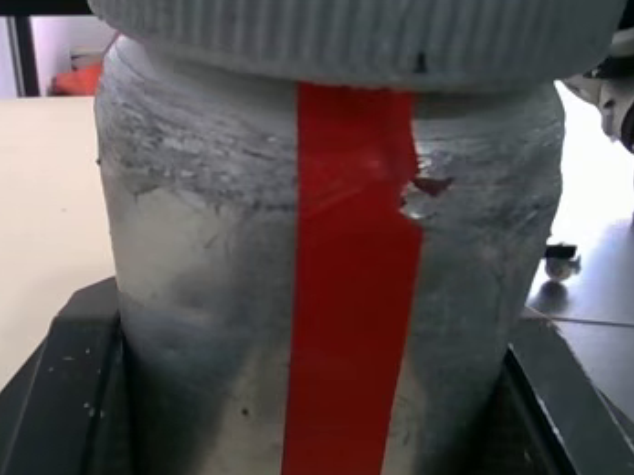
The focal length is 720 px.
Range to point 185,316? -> Estimated at 2.5 inches.
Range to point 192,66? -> Estimated at 2.3 inches.
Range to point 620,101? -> Estimated at 13.6 inches.
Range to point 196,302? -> Estimated at 2.5 inches.
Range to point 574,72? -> Estimated at 2.5 inches.
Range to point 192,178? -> Estimated at 2.3 inches.
